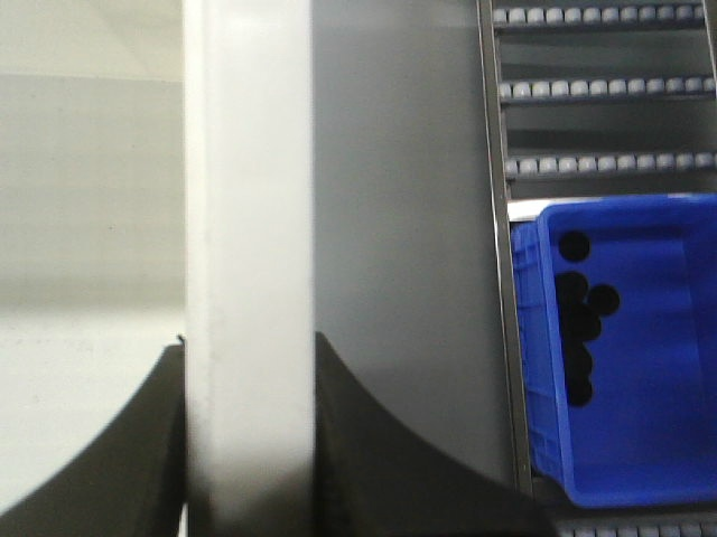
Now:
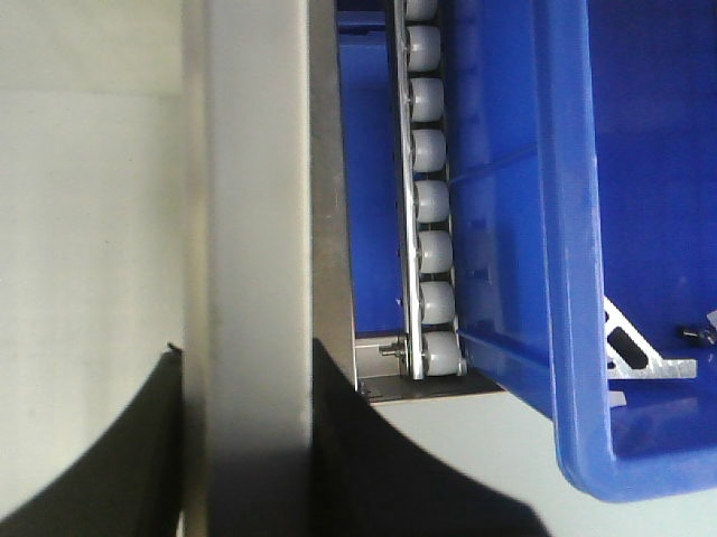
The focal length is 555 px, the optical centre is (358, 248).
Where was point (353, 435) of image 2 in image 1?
on the gripper
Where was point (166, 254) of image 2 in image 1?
[171, 293]
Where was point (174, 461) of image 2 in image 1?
on the gripper
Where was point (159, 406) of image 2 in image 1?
on the gripper
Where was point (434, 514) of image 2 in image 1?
on the gripper
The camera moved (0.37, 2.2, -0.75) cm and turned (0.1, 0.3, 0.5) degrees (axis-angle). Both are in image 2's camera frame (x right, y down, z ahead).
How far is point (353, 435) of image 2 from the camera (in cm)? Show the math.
Same point in image 1: it moves with the camera, so can't triangulate
Depth by eye ~ 8.2 cm
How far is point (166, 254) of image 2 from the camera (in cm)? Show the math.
Same point in image 1: (171, 293)
Lens distortion: small
Without the rotation = (171, 293) rotated by (-0.1, -0.3, -0.5) degrees = (168, 296)
Shift in y = 296 - 254 = 42 px
Pixels from centre = 296 - 248 = 48 px
Depth = (focal length * move down - pixels from centre * move ahead) / shift = (555 * 2.2 - 48 * (-0.75)) / 42 = (1221 - (-36)) / 42 = 1257 / 42 = 29.9 cm
